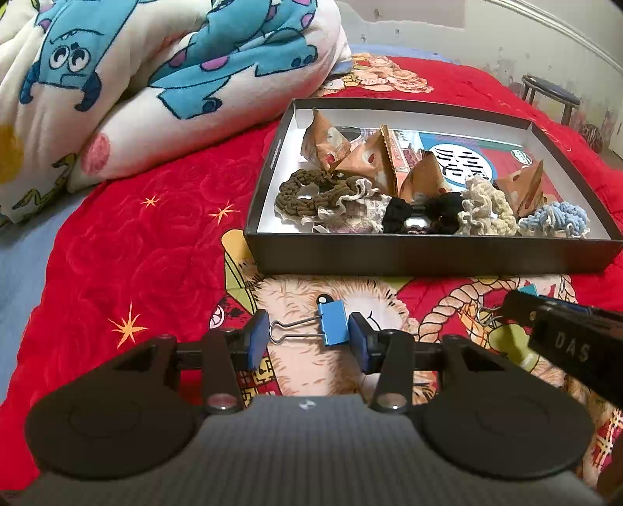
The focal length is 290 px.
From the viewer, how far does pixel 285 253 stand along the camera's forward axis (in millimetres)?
175

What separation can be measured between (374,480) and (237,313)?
0.474ft

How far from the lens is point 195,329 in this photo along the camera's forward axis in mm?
163

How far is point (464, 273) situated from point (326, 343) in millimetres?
104

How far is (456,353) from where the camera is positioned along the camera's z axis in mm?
80

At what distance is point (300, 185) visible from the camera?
235 mm

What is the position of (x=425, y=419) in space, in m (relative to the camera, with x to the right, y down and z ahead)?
(0.025, 0.037, 0.051)

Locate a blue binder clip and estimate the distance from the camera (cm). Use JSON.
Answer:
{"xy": [330, 325], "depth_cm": 15.6}

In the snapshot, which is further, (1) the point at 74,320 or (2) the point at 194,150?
(2) the point at 194,150

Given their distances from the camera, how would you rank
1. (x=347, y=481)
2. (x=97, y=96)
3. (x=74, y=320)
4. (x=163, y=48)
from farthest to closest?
(x=163, y=48)
(x=97, y=96)
(x=74, y=320)
(x=347, y=481)

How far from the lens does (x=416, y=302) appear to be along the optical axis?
0.17 metres

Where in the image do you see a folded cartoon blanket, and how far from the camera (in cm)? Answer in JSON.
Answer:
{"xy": [147, 85], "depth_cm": 29.1}

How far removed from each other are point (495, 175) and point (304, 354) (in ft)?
0.82

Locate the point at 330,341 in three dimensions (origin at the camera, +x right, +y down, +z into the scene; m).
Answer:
(0.012, 0.051, 0.151)

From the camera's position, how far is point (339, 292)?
0.18m

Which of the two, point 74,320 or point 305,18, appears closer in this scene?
point 74,320

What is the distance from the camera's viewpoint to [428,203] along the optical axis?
0.19m

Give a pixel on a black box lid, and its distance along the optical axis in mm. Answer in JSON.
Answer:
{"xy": [428, 255], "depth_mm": 165}

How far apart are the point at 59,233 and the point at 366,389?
293 millimetres

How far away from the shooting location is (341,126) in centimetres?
30.5
